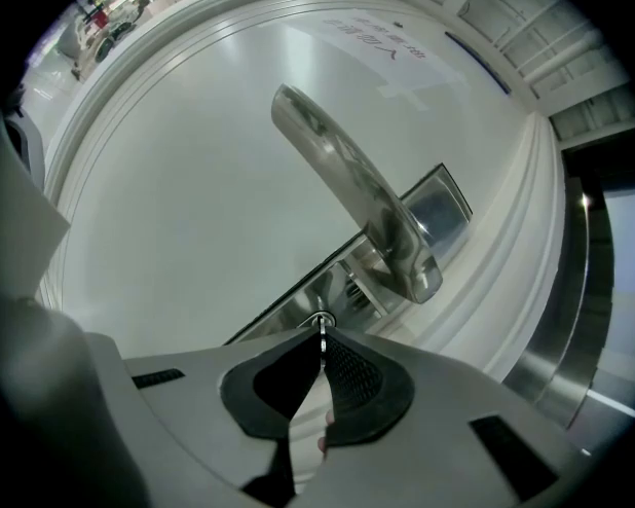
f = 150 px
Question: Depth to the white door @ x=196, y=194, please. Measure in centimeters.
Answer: ~12.4 cm

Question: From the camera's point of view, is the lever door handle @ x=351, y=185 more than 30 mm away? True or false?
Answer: True

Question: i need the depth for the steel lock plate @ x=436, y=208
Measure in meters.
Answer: ~0.120 m

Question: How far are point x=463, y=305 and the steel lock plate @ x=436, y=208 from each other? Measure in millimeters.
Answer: ~93 mm

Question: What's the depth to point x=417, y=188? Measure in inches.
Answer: ~4.8 in

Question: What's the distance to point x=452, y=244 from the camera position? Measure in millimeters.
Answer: ~127 mm

